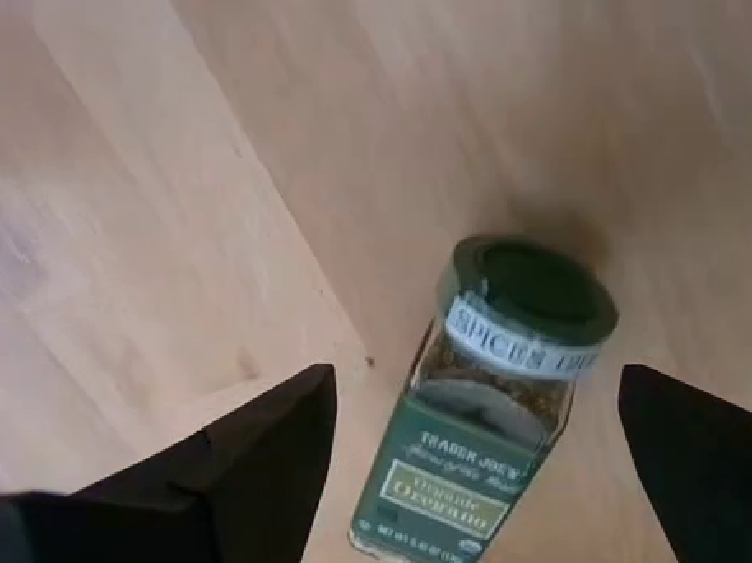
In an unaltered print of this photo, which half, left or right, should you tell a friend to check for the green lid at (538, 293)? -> Right.
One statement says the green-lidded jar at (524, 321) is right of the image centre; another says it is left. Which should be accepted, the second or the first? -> The first.
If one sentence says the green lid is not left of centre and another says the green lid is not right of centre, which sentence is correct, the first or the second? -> The first.
